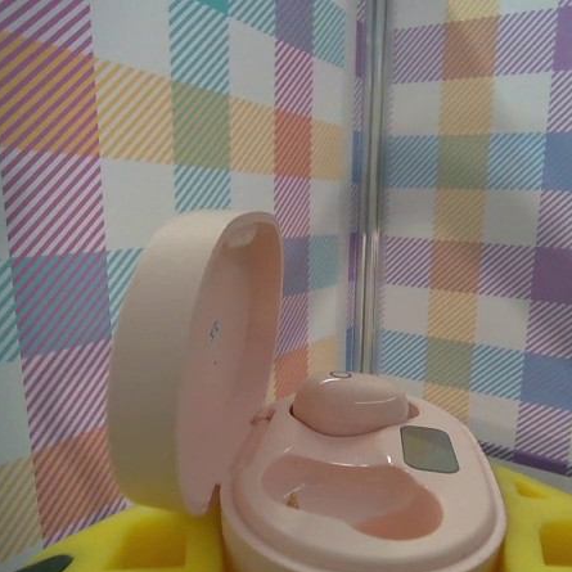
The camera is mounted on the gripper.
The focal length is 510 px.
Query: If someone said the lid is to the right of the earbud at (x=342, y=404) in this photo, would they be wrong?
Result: yes
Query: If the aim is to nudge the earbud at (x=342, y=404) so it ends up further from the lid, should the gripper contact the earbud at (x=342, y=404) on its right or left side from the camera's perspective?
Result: left
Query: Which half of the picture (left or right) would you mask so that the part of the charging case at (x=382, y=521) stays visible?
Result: left
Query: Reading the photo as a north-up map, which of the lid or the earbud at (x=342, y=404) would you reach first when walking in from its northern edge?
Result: the lid
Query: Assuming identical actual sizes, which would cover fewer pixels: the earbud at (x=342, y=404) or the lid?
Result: the earbud
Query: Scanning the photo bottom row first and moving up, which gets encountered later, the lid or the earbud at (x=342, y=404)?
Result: the lid
